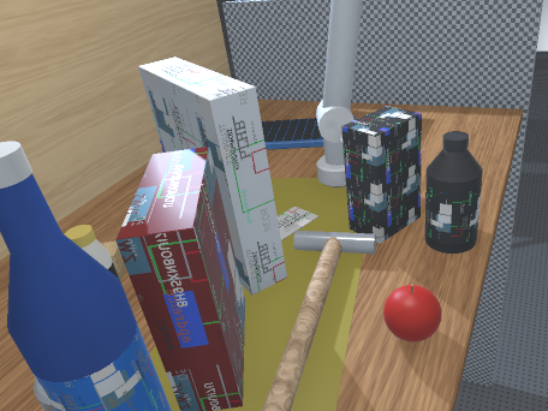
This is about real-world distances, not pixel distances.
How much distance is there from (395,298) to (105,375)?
28.8 cm

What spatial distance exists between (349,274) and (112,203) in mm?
479

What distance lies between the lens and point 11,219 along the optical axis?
304 millimetres

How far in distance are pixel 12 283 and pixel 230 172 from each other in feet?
0.860

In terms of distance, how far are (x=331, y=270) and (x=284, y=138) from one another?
459mm

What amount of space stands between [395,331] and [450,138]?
0.792 feet

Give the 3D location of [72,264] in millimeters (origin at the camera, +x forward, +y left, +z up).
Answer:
(328, 129, -39)

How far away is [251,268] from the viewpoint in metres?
0.607

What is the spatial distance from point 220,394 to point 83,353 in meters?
0.175

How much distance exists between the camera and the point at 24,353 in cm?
33.5

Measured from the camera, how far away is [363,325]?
54.9cm

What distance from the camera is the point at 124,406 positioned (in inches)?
14.39

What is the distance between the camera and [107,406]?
1.173 ft

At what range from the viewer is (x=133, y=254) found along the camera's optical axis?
1.270 feet

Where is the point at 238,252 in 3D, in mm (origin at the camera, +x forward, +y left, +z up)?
(606, 42, -58)

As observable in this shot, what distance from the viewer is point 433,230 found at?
25.03 inches

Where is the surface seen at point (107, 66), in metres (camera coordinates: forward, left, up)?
(0.983, 0.314, 0.263)

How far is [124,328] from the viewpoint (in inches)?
13.95
